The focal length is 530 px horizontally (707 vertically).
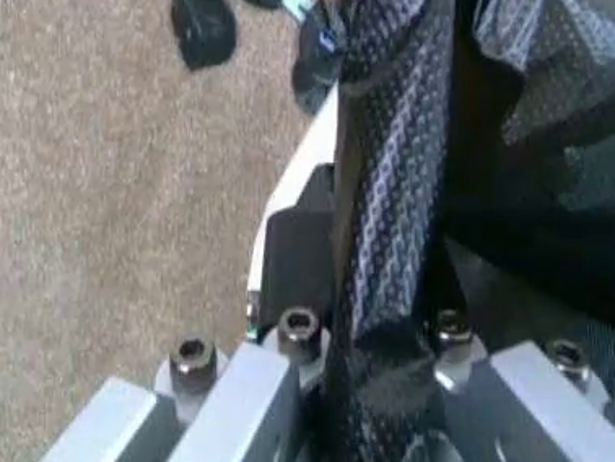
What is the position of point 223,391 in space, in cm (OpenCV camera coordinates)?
(-1.3, 1.8, 8.1)

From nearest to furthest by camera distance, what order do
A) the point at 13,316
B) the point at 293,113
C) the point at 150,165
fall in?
the point at 13,316, the point at 150,165, the point at 293,113

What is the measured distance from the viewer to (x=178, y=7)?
47.1 cm

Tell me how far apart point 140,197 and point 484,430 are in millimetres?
390

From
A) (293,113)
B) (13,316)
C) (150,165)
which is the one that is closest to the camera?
(13,316)

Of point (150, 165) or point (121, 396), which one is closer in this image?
point (121, 396)

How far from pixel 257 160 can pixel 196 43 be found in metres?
0.099

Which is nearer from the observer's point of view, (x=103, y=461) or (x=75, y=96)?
(x=103, y=461)

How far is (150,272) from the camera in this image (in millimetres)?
431

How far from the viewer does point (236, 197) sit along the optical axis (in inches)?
18.83

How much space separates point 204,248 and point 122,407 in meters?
0.383

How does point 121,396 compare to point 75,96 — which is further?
point 75,96

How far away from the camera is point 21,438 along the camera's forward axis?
1.219ft

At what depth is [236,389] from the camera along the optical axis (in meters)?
0.081

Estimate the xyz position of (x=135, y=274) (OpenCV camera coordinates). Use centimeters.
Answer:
(-13.9, 2.6, 42.5)

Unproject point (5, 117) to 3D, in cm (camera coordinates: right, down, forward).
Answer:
(-22.9, -6.4, 38.9)

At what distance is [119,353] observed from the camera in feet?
1.349

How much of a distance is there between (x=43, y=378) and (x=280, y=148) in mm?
252

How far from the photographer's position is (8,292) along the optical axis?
377 millimetres

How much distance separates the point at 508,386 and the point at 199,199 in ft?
1.324

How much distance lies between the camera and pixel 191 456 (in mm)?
71

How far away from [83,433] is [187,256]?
1.247ft

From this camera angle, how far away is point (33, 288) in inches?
15.21
